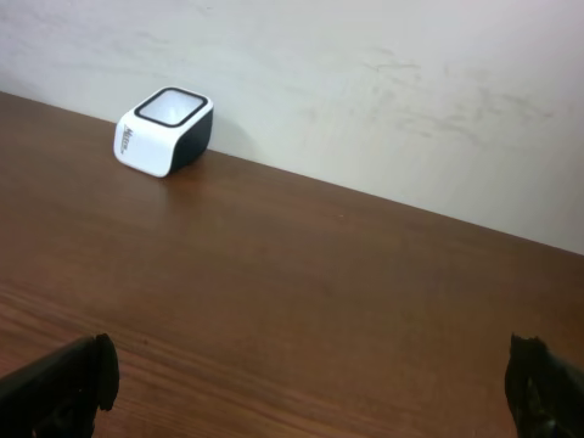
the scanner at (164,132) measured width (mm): 125
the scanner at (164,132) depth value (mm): 501
